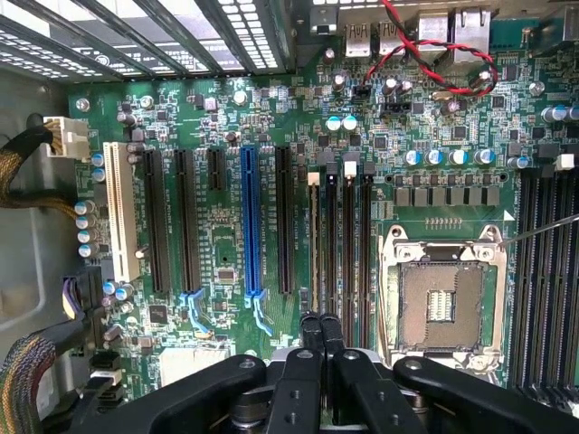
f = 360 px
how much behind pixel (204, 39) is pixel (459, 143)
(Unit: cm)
Looks like 4.8 cm.
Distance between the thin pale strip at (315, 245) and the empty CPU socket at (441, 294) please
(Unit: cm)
Roughly 8.4 cm in a straight line.
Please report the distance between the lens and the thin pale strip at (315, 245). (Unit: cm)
21.7 cm.
